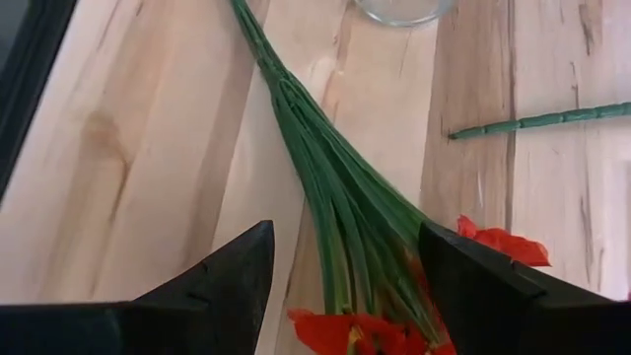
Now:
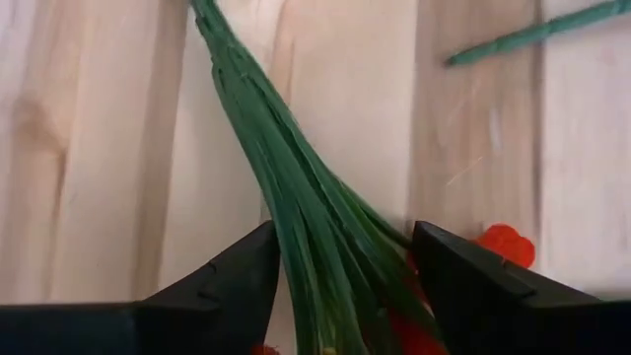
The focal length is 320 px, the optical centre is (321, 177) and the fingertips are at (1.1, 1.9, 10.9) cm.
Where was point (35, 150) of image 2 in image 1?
[103, 155]
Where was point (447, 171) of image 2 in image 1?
[445, 214]
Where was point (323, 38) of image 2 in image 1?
[361, 105]
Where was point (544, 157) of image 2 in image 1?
[512, 213]
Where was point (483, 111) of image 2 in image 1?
[473, 174]
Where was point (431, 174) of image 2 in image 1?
[434, 214]
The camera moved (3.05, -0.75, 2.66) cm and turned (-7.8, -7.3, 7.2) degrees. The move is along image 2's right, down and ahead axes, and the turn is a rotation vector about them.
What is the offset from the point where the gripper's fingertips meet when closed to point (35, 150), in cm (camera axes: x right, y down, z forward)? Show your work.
Match in image 1: (103, 155)
Lens distortion: small
With the camera's turn undone = (103, 155) rotated by (7.8, 7.3, -7.2) degrees = (152, 138)
Parallax in x = 152 - 35 = 117 px
Pixels from centre = 152 - 321 = -169 px
Depth = (focal length * move right - pixels from centre * move ahead) / parallax = (320 * 3.05 - (-169) * 2.66) / 117 = (976 - (-449.54)) / 117 = 1425.54 / 117 = 12.2 cm
Right of the camera ≈ -11.1 cm
Down from the camera ≈ -1.0 cm
From the fingertips = (right, down, depth) - fingertips = (-11.1, -1.0, 12.2) - (1.1, 1.9, 10.9) = (-12.2, -2.9, 1.3) cm
Would the fingertips close on that exact spot? no
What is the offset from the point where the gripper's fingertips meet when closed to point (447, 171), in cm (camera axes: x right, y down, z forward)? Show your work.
Match in image 1: (445, 214)
Lens distortion: small
With the camera's turn undone = (445, 214) rotated by (7.8, 7.3, -7.2) degrees = (495, 152)
Parallax in x = 495 - 447 = 48 px
Pixels from centre = 495 - 321 = 174 px
Depth = (focal length * move right - pixels from centre * move ahead) / parallax = (320 * 3.05 - 174 * 2.66) / 48 = (976 - 462.84) / 48 = 513.16 / 48 = 10.7 cm
Right of the camera = (x - centre x) * depth / focal length = (447 - 321) * 10.7 / 320 = 4.2 cm
Down from the camera = (y - centre y) * depth / focal length = (171 - 177) * 10.7 / 320 = -0.2 cm
From the fingertips = (right, down, depth) - fingertips = (4.2, -0.2, 10.7) - (1.1, 1.9, 10.9) = (3.1, -2.1, -0.2) cm
Would the fingertips close on that exact spot? no
